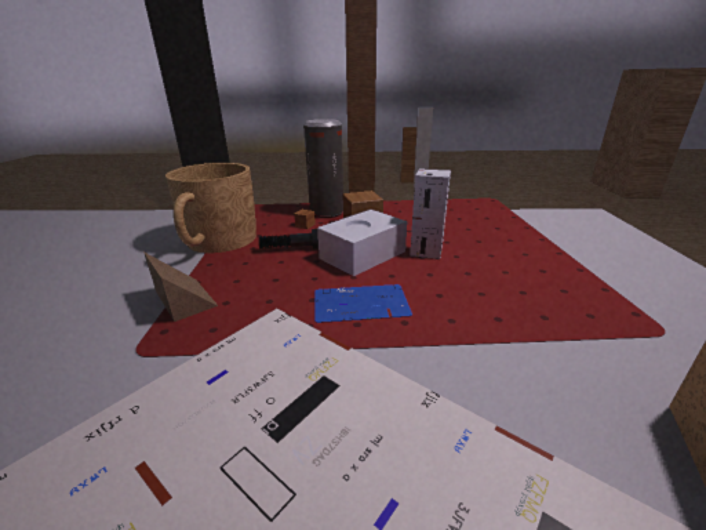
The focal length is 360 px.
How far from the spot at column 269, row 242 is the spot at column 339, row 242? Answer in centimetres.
9.9 centimetres
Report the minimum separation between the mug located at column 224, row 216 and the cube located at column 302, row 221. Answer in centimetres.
5.3 centimetres
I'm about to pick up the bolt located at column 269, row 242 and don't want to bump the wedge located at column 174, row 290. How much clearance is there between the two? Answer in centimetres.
8.2 centimetres
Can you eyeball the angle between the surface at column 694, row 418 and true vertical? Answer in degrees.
0 deg
